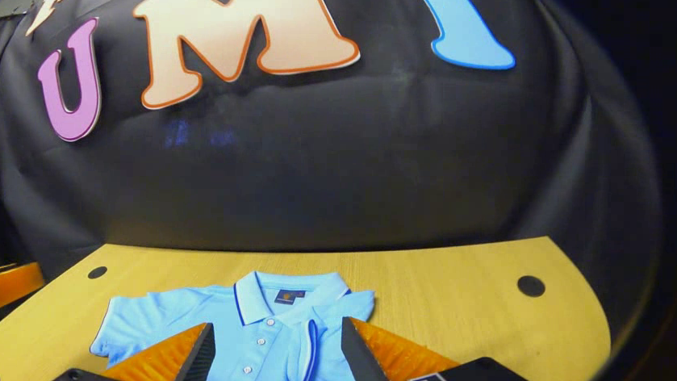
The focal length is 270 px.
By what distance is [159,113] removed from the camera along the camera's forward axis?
328 millimetres

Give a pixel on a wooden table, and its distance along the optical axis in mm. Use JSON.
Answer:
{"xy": [453, 281], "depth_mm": 343}

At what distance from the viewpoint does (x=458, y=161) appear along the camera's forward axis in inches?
15.56

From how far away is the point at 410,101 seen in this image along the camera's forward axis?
35.8cm

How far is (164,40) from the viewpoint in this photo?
0.922 ft

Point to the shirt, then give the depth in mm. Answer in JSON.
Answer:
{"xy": [251, 370], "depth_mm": 199}

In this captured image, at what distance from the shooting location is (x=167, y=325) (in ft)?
0.803

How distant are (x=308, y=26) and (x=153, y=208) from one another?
1.507 ft

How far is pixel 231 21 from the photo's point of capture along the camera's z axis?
0.952ft

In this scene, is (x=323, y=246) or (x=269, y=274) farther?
(x=323, y=246)

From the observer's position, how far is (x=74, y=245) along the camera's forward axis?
1.124 feet

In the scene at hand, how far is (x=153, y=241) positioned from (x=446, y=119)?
61.8cm

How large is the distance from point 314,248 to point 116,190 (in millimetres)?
418

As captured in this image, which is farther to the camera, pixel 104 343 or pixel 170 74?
pixel 170 74

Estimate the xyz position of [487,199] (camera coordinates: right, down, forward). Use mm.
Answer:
(284, 11, 427)

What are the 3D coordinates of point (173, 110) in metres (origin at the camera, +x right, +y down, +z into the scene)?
(-0.250, -0.154, 0.330)

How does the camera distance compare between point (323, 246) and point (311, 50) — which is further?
point (323, 246)

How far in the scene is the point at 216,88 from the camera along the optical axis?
32.6cm

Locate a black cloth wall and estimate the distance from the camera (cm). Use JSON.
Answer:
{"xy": [323, 160], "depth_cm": 38.4}

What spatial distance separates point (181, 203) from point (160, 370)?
40.5cm
